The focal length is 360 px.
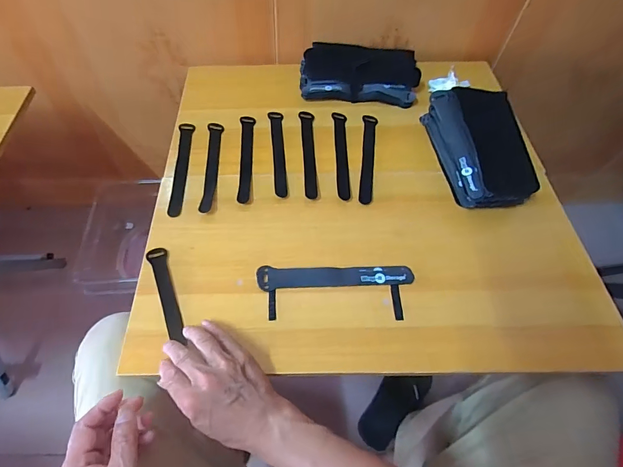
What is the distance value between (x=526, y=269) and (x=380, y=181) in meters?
0.25

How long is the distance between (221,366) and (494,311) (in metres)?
0.35

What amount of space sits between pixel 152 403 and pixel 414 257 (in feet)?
1.21

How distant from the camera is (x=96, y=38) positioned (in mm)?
670

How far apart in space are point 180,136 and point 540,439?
2.105 feet

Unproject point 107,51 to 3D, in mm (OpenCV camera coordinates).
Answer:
(-413, -367, 694)

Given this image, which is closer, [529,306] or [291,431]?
[291,431]

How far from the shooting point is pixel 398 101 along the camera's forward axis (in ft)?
2.16

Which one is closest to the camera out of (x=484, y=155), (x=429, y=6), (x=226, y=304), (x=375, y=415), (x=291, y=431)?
(x=291, y=431)

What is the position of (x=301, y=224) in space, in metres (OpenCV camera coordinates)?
(-0.016, -0.013, 0.516)

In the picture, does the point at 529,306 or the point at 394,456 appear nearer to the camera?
the point at 529,306

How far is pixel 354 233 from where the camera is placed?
51.2 centimetres

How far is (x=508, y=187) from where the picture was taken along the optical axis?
502 millimetres

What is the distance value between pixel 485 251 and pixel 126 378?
480mm

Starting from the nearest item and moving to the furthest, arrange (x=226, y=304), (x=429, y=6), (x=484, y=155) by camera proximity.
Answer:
(x=226, y=304), (x=484, y=155), (x=429, y=6)

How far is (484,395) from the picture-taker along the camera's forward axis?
48.3 centimetres

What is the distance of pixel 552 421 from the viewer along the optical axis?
422 millimetres

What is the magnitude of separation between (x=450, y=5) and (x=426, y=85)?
0.444 feet

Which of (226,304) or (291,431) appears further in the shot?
(226,304)

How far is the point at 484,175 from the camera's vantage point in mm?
503

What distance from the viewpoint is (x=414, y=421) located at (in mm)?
704

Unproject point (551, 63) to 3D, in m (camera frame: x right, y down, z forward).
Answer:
(0.576, -0.413, 0.926)

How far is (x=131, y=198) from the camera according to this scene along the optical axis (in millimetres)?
994
